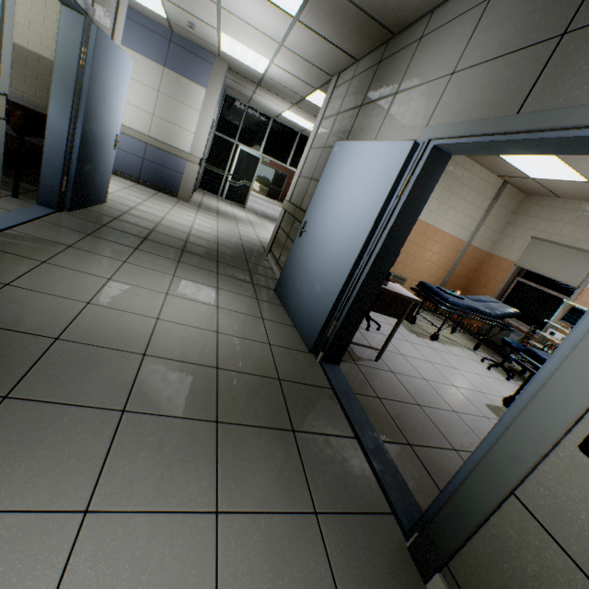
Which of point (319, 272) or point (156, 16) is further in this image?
point (156, 16)

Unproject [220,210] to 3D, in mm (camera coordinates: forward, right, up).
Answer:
(8672, -2182, 2480)

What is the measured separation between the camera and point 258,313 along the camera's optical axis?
10.9 feet

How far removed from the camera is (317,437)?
1.95 meters

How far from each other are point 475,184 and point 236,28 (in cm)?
539

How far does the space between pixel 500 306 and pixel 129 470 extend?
20.9 ft

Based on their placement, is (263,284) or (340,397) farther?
(263,284)

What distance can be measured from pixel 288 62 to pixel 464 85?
14.1 feet

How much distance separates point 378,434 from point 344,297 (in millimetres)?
1146

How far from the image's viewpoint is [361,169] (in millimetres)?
2848

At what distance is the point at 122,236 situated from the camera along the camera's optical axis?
3775 mm

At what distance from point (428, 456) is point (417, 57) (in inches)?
138

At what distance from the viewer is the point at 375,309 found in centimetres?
312

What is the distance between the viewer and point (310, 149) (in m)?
5.19

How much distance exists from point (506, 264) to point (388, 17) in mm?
5631

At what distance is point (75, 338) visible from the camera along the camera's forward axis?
1883 mm

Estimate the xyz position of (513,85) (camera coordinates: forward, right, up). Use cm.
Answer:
(171, 127, 122)

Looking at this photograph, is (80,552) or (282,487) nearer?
(80,552)

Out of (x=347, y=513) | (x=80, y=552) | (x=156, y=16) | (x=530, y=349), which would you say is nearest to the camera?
(x=80, y=552)

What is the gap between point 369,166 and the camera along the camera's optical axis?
8.98ft

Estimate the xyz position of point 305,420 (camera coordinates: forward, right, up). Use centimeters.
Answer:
(205, 7, -87)

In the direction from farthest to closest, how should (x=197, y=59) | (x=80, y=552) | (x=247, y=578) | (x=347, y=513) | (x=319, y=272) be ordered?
1. (x=197, y=59)
2. (x=319, y=272)
3. (x=347, y=513)
4. (x=247, y=578)
5. (x=80, y=552)

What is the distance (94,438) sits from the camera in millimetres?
1368
